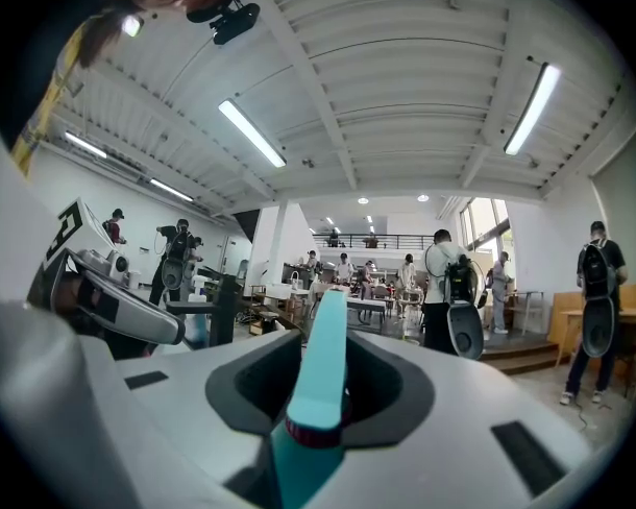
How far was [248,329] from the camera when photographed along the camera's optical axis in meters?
2.44

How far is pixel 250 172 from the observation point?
2.82 meters

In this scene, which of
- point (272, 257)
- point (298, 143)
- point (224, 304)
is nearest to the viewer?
point (224, 304)

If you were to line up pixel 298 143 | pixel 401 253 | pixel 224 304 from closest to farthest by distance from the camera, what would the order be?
pixel 224 304 → pixel 298 143 → pixel 401 253

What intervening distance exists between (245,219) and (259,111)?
3454 mm

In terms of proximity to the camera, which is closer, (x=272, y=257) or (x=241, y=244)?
(x=272, y=257)

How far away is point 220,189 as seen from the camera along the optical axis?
353.7 cm

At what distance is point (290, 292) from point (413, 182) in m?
2.77

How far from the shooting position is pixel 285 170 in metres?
2.75

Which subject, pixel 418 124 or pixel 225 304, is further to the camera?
pixel 418 124

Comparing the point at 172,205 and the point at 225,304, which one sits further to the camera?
the point at 172,205

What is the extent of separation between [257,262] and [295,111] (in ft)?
10.73

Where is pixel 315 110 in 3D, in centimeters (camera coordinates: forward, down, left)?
(151.0, -175.6, 2.8)

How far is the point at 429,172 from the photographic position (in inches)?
84.55

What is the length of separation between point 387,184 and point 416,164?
599mm

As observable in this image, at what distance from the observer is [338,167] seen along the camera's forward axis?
2518 mm

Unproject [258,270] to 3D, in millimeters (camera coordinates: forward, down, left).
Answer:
(3839, 414, 1521)

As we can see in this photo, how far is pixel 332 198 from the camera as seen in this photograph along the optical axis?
10.002 ft

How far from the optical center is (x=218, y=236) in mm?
5007

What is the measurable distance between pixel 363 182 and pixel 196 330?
3054mm

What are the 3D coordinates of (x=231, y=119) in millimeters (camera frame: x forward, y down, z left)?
(1341, -1561, 993)

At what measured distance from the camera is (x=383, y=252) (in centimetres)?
567.8

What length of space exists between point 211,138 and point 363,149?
8.047 feet
